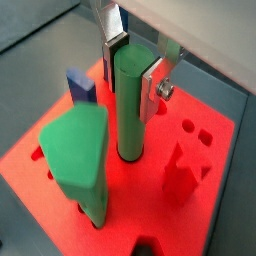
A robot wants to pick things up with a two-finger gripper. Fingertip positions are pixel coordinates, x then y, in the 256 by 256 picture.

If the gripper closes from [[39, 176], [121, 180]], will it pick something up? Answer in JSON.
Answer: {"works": true}

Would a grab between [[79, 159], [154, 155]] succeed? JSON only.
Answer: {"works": false, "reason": "finger_hits_object"}

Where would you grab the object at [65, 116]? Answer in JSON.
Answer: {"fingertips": [[42, 193], [125, 141]]}

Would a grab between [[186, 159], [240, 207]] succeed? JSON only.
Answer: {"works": false, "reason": "finger_hits_object"}

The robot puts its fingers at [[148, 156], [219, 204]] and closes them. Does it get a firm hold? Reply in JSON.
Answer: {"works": true}

